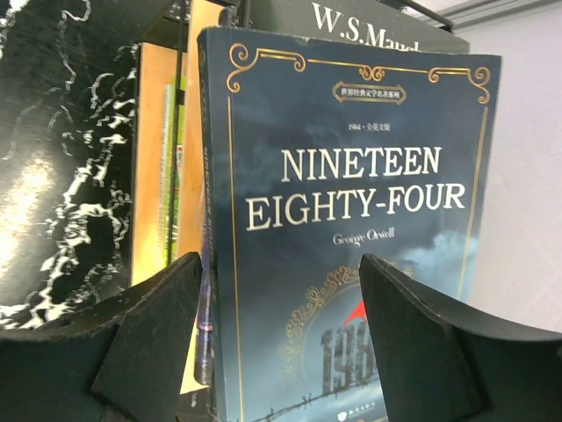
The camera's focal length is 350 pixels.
From the lens, pixel column 30, row 111 is about 12.4 inches away.
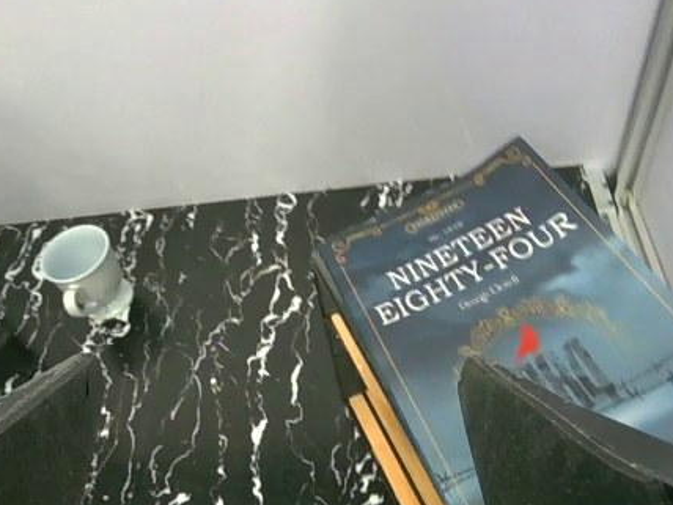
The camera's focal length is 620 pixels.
From the lens, pixel column 593, row 47 is about 26.6 inches away.
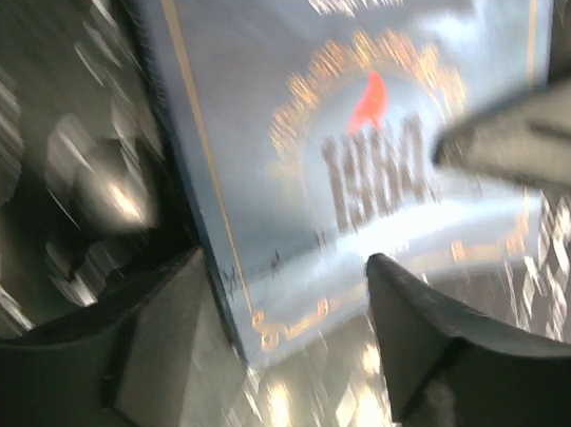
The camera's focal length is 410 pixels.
From the lens, pixel column 311, row 128 is about 5.7 inches away.
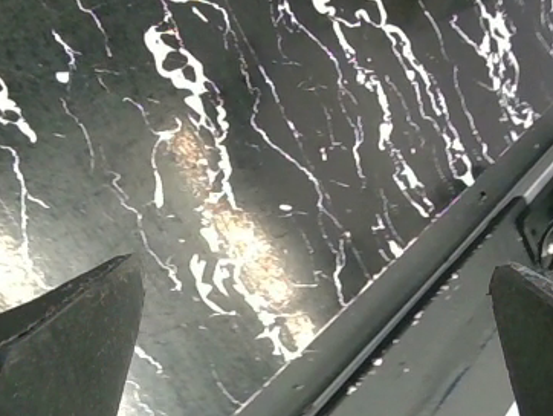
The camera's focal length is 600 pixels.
From the lens, pixel column 471, row 240 is about 18.6 inches away.
